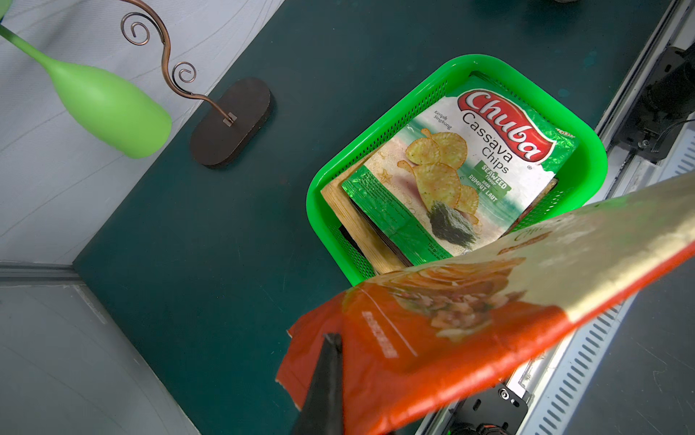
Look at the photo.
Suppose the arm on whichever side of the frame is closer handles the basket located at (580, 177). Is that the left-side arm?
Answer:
no
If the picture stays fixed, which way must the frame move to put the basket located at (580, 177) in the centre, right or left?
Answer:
right
